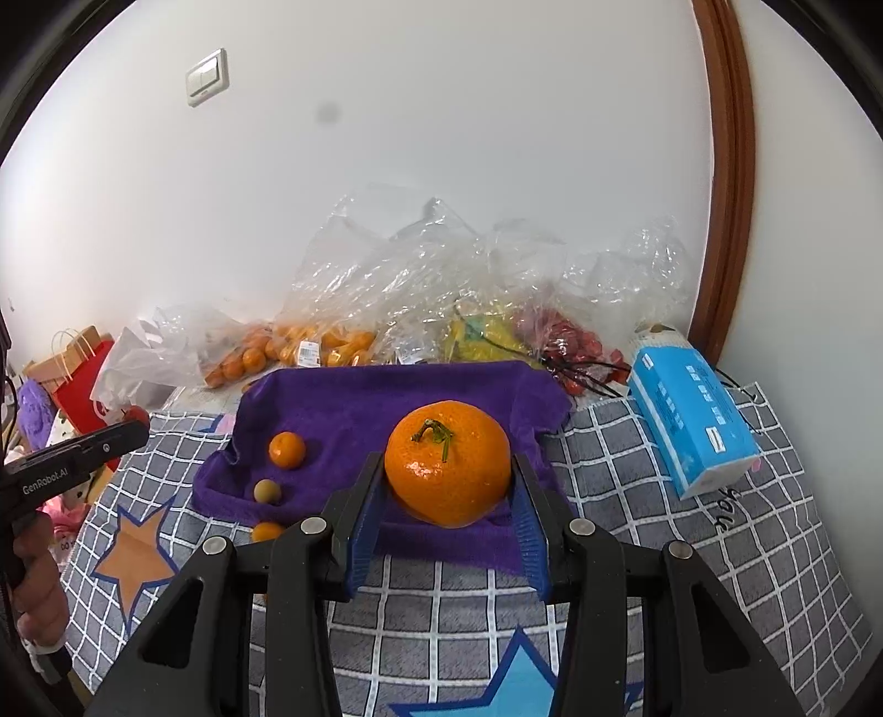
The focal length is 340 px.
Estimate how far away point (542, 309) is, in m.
0.410
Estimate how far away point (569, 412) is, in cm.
34.1
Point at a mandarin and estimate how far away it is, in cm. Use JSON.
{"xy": [447, 469], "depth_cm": 9.7}
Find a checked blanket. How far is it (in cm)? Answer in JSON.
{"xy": [608, 480], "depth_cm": 28.3}
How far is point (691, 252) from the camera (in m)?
0.427
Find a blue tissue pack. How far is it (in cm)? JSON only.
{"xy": [690, 419], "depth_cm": 24.5}
